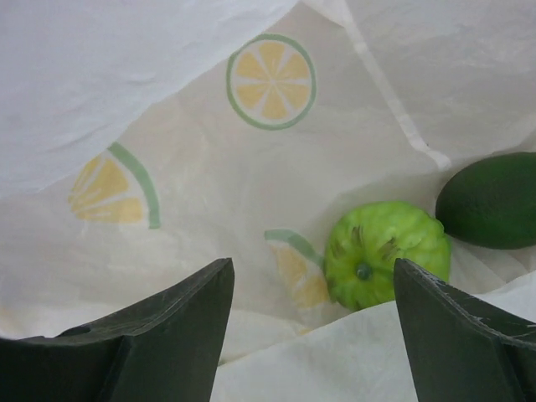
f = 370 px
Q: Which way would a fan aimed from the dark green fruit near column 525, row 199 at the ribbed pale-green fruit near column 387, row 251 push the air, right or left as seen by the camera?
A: left
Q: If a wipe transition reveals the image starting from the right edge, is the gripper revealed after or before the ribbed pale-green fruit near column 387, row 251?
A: after
